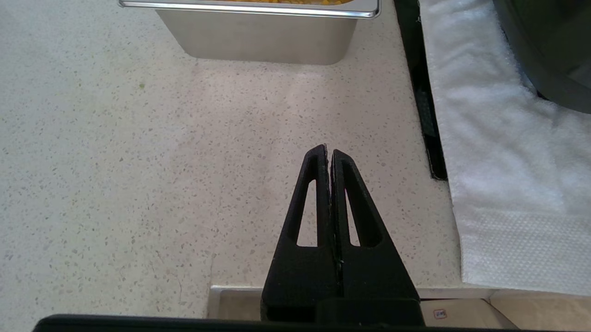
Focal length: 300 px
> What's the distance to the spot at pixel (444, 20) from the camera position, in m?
0.388 m
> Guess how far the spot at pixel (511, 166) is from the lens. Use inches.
11.6 in
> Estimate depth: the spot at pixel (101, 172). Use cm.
31.5 cm
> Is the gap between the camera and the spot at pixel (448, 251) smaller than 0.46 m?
yes
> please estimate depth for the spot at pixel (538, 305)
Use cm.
25.5 cm
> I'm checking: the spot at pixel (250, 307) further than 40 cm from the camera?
no
